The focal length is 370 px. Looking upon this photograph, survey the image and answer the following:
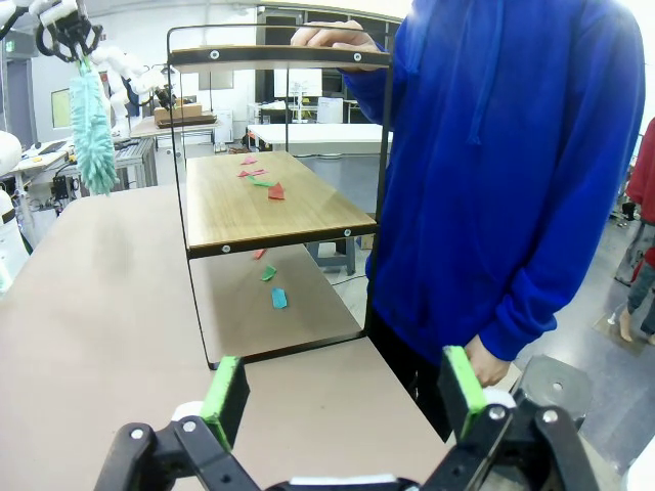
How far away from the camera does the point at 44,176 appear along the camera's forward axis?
189.4 centimetres

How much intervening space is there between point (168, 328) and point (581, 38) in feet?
1.980

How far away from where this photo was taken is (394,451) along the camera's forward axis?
32.3 cm

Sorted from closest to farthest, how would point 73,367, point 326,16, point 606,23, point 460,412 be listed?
point 460,412
point 606,23
point 73,367
point 326,16

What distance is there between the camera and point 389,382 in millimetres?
407

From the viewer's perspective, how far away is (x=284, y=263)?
25.69 inches

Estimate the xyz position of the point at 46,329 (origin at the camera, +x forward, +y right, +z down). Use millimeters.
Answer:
(434, -425, 116)

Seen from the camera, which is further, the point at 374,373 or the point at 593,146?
the point at 374,373

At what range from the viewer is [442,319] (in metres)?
0.472

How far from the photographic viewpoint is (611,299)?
2.064 m

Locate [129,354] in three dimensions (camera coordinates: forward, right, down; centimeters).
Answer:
(41.8, -25.7, 13.1)

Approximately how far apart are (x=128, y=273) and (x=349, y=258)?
1.843 metres

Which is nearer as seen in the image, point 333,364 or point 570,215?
point 570,215

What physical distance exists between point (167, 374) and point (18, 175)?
2232 mm

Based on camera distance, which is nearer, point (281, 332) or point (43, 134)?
point (281, 332)

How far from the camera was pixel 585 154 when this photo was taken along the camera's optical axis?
286mm

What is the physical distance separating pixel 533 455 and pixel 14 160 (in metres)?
1.117

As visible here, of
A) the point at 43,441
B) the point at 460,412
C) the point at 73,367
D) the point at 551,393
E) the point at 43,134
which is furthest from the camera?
the point at 43,134

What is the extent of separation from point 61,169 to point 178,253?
74.83 inches

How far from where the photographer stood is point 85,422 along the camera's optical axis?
0.312m

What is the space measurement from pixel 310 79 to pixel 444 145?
5384mm

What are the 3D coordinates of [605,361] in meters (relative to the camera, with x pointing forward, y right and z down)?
(1.523, 1.495, 0.582)

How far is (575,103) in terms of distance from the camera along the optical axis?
0.285m
